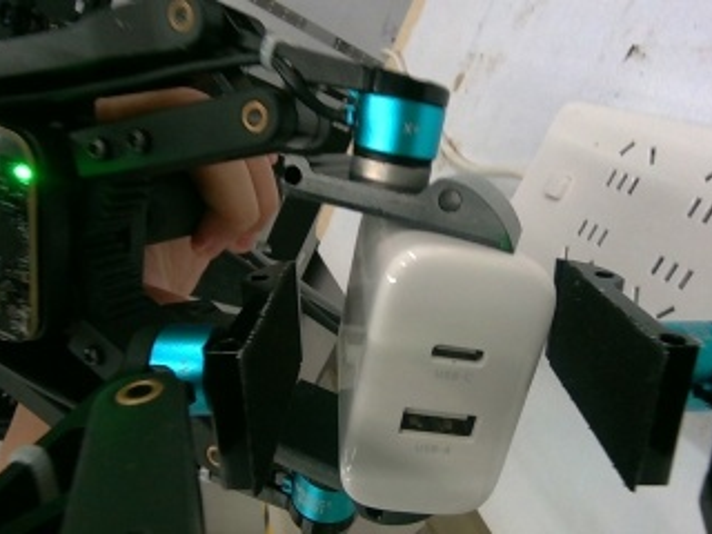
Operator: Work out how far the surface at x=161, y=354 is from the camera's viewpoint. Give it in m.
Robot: Depth: 0.077 m.
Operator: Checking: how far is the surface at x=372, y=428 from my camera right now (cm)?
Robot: 8.1 cm or so.
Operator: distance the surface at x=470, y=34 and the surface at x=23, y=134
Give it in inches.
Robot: That's roughly 15.1 in.
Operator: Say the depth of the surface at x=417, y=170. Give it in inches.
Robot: About 3.9 in.
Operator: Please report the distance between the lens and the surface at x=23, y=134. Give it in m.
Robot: 0.107 m.
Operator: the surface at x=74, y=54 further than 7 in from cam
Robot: No
